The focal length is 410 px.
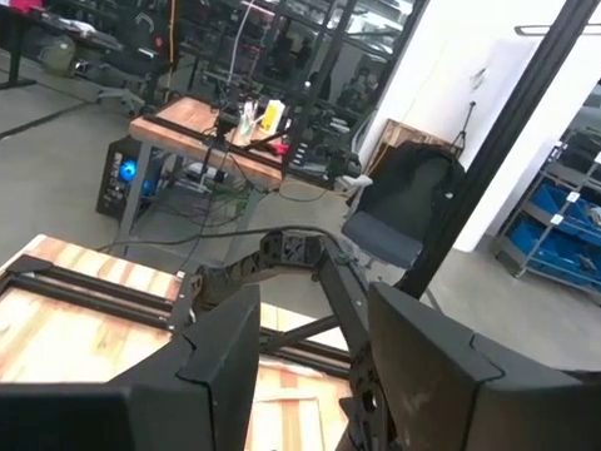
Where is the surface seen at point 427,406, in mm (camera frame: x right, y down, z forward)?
(23, 33, 74)

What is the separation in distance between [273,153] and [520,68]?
3.488 m

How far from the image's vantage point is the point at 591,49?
388.8 cm

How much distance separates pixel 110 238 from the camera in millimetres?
2457

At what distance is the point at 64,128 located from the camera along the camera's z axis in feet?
11.729

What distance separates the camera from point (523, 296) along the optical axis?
4313 millimetres

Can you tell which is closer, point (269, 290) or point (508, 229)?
point (269, 290)

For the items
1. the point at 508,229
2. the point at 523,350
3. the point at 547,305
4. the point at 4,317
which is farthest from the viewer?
the point at 508,229

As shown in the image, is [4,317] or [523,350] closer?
[4,317]

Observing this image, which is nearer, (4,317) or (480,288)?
(4,317)

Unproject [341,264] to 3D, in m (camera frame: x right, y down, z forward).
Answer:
(0.046, 0.045, 0.468)

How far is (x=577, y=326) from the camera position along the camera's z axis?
413.2 centimetres

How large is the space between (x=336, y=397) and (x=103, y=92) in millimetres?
4684

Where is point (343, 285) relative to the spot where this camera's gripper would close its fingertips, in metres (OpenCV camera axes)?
(0.041, 0.044, 0.332)

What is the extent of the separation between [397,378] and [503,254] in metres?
5.594

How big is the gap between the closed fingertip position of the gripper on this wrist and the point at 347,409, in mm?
355

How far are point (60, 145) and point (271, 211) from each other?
184.3 centimetres

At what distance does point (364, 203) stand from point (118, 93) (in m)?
3.236

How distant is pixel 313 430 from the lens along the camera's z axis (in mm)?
723

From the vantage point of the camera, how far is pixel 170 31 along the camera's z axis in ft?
13.533

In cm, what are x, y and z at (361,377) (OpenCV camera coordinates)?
(5.7, 14.4, 38.4)

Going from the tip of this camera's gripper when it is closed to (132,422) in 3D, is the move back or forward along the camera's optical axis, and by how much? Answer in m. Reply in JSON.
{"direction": "back", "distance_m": 0.075}

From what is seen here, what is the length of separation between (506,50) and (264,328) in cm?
465.1

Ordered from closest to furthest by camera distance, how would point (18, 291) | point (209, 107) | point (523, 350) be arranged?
1. point (18, 291)
2. point (209, 107)
3. point (523, 350)

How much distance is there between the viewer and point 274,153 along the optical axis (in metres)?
2.257

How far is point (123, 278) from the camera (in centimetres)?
87.0

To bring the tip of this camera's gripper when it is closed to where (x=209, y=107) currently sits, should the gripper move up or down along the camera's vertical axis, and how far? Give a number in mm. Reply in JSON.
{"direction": "up", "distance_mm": 805}
